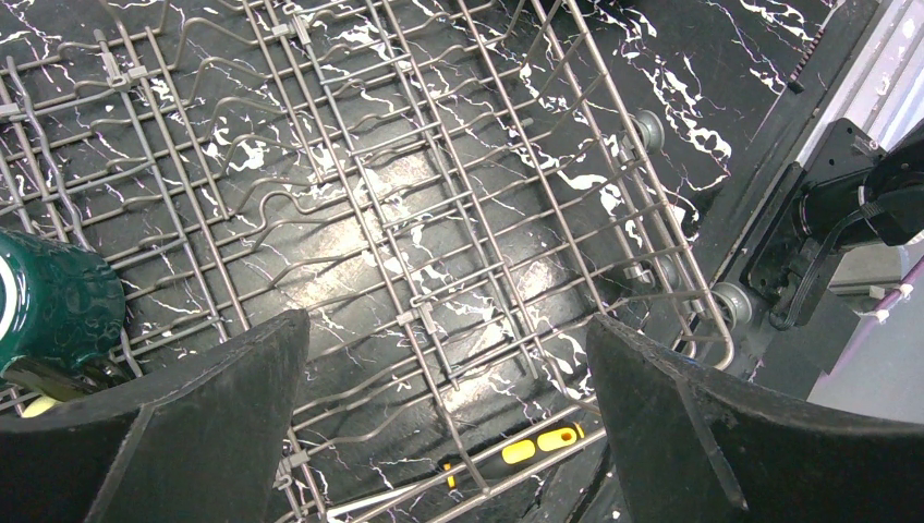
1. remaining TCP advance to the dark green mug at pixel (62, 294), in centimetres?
The dark green mug at pixel (62, 294): 5.8 centimetres.
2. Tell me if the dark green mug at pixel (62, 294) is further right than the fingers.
No
